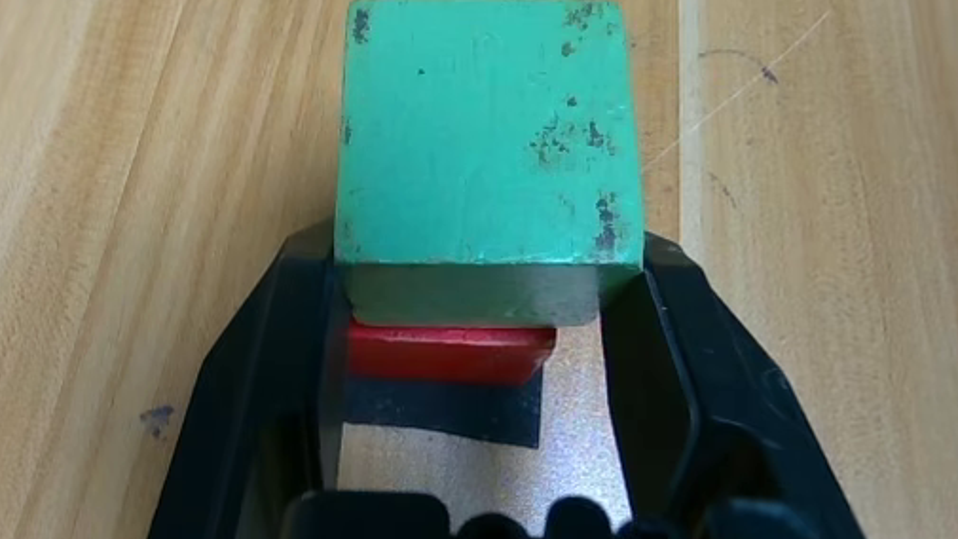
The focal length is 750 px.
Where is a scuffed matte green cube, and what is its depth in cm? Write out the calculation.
Pixel: (490, 202)
Endpoints: (340, 162), (638, 162)
Apparent size = 638 - 340 = 298 px
Physical size ~ 3.7 cm
Distance = focal length * physical size / apparent size = 750 * 3.7 / 298 = 9.3 cm
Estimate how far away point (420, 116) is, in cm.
9.6
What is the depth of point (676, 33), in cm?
20.9
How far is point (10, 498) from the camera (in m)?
0.15
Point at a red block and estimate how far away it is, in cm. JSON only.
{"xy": [422, 353], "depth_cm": 13.7}
